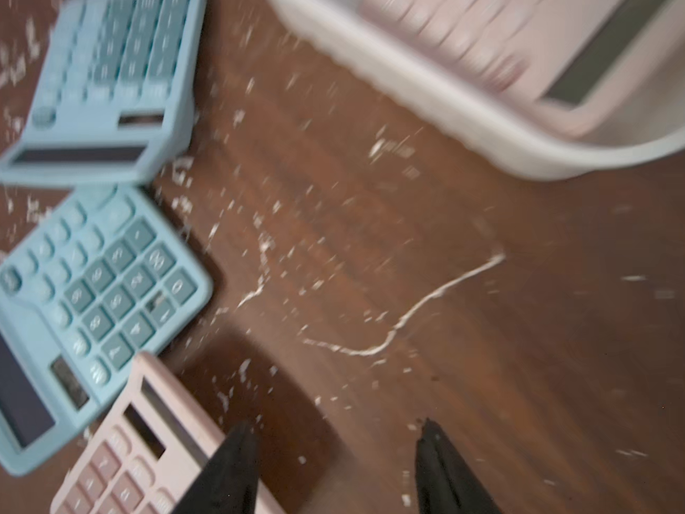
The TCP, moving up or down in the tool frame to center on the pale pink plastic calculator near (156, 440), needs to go 8.8 cm down.
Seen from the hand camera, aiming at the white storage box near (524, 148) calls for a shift up.
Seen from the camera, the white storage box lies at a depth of 13.6 cm.
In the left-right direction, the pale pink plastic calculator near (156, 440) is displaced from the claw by 9.7 cm left.
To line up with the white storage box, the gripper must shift right.
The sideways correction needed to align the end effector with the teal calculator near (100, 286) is 14.6 cm left.
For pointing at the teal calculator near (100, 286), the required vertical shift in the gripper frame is down.
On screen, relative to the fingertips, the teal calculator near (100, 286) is higher.
